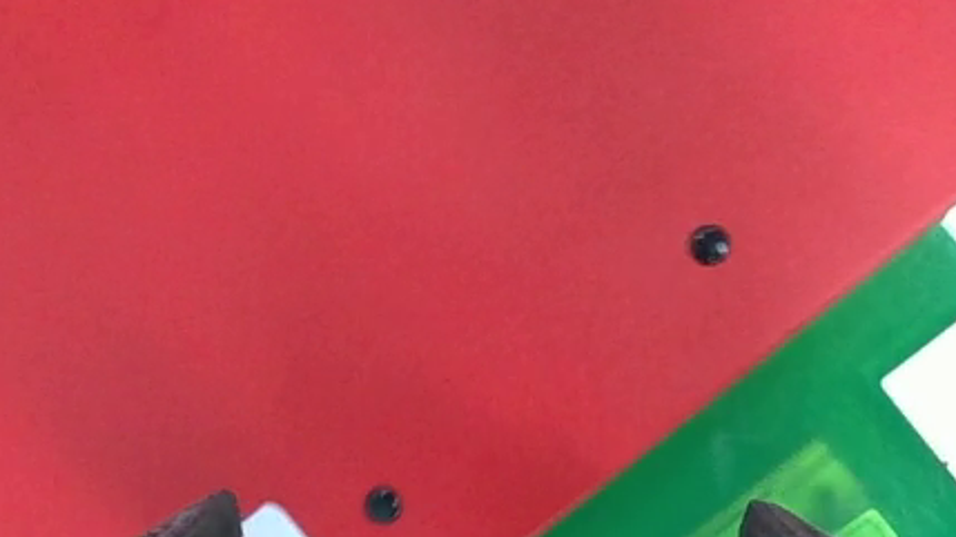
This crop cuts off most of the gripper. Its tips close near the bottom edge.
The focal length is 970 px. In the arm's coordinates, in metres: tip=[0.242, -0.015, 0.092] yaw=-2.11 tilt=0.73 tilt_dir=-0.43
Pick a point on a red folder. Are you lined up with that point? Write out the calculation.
Red folder: at (130, 186)
Going straight down, the gripper lands at: (513, 450)
Offset right in the image ≈ -0.083 m
Offset up in the image ≈ 0.053 m
Image right, in the arm's axes = (cos(yaw), sin(yaw)) = (cos(-2.11), sin(-2.11)) = (-0.513, -0.858)
Image up, in the arm's axes = (-sin(yaw), cos(yaw)) = (0.858, -0.513)
Move = offset right × image right + offset up × image up = -0.083 × (-0.513, -0.858) + 0.053 × (0.858, -0.513) = (0.088, 0.044) m
Goal = tip + move = (0.242, -0.015) + (0.088, 0.044) = (0.330, 0.029) m
Length of the move = √(0.088² + 0.044²) = 0.098 m
Lined up (within 0.02 m)? 0.098 ≥ 0.02, so no
